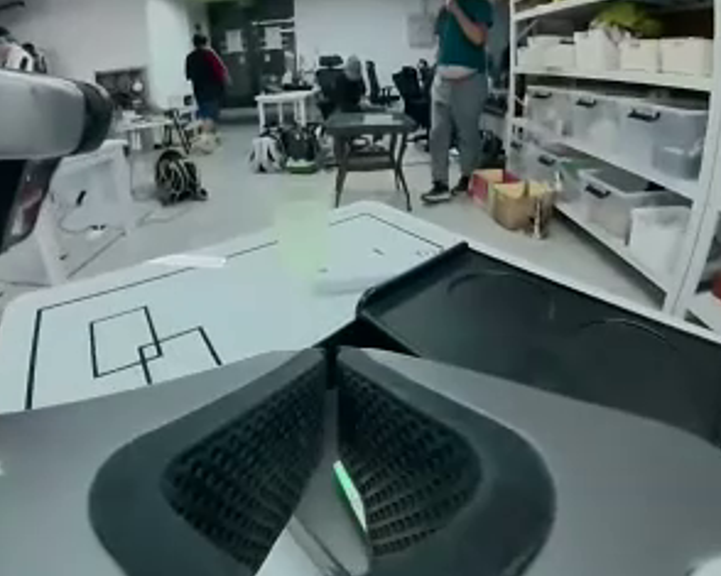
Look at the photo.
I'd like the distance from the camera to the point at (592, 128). 5.8 feet
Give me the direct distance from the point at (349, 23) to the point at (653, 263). 15.3 feet
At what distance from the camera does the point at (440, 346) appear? 0.9 feet
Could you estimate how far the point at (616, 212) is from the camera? 5.5 feet
